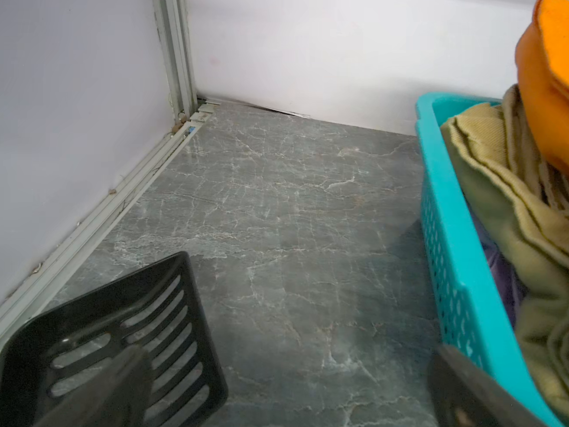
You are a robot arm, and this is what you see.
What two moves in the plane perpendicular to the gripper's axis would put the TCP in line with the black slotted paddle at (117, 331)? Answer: Left by 110 millimeters / down by 76 millimeters
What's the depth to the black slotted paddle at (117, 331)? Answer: 195 millimeters
